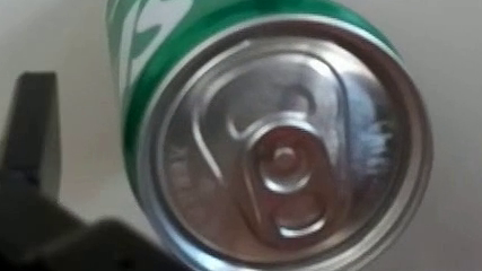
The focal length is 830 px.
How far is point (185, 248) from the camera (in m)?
0.166
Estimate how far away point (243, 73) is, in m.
0.161
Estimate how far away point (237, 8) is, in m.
0.160
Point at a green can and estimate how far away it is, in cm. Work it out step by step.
Pixel: (275, 119)
Edge pixels: (122, 120), (410, 77)
Apparent size = √((410 − 122)² + (120 − 77)²) = 291 px
Real size ≈ 5.8 cm
Distance = focal length × real size ÷ apparent size = 830 × 5.8 ÷ 291 = 16.5 cm
